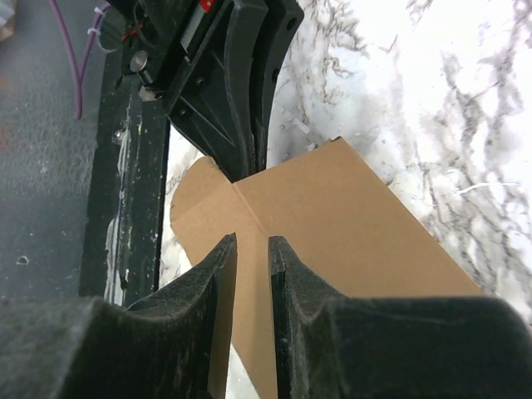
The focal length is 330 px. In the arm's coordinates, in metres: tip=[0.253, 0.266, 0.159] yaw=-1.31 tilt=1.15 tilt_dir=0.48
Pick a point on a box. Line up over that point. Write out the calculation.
Box: at (347, 228)
Where the gripper would land: (331, 255)
Error right in the image ≈ 0.031 m
Error up in the image ≈ 0.011 m
Image right, in the arm's axes = (cos(yaw), sin(yaw)) = (cos(-1.31), sin(-1.31)) = (0.258, -0.966)
Image up, in the arm's axes = (-sin(yaw), cos(yaw)) = (0.966, 0.258)
Move = error right × image right + error up × image up = 0.031 × (0.258, -0.966) + 0.011 × (0.966, 0.258) = (0.019, -0.027) m
Goal = tip + move = (0.253, 0.266) + (0.019, -0.027) = (0.272, 0.239) m
Length of the move = √(0.019² + (-0.027)²) = 0.033 m
Lined up already (within 0.02 m)? 0.033 ≥ 0.02, so no
